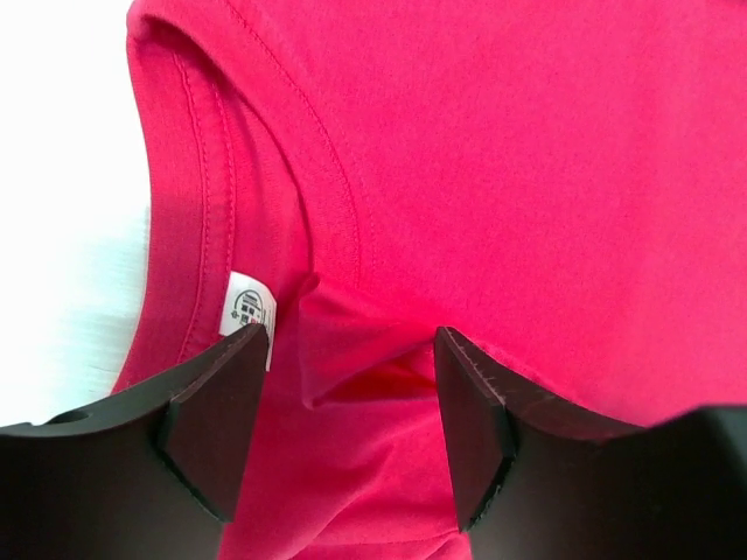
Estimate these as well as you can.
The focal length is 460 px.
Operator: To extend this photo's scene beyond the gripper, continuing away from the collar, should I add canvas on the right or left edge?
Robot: right
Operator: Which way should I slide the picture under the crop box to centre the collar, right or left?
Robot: right
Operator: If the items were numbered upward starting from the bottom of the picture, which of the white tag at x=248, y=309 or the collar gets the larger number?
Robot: the collar
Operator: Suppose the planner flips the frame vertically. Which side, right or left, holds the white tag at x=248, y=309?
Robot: left
